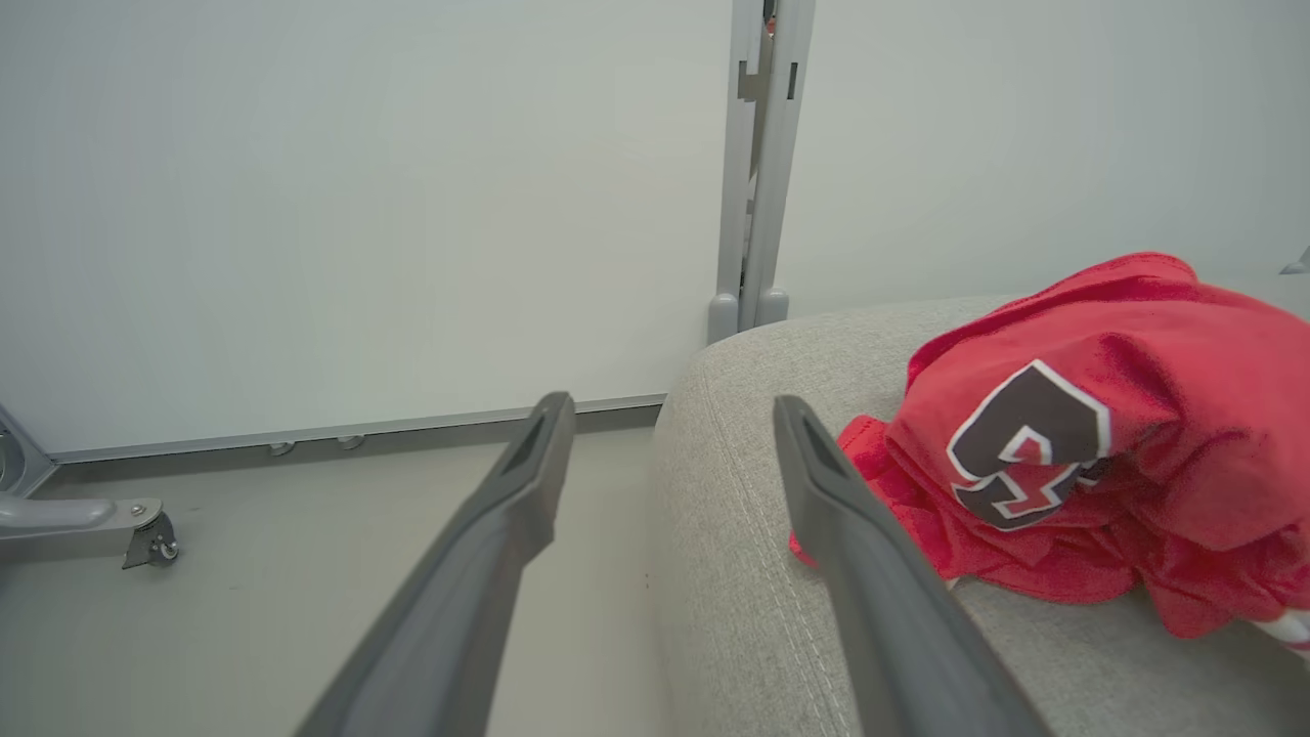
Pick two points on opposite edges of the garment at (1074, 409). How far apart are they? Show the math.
Actual size ≈ 13.4 cm
Edges: (1074, 274), (1074, 602)
Apparent size = 602 − 274 = 328 px
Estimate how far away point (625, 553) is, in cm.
55.4
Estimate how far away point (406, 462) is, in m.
0.682
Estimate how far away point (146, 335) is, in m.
0.541
